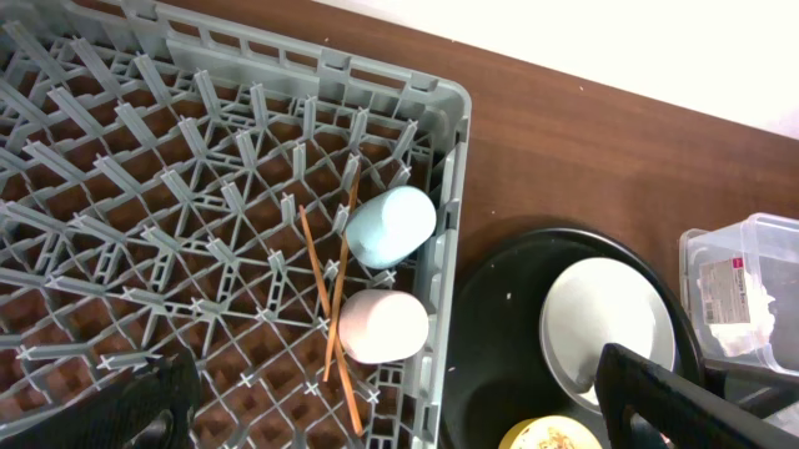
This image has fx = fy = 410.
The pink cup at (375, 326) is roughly 62 mm across.
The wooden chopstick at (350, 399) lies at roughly 399 mm from the camera.
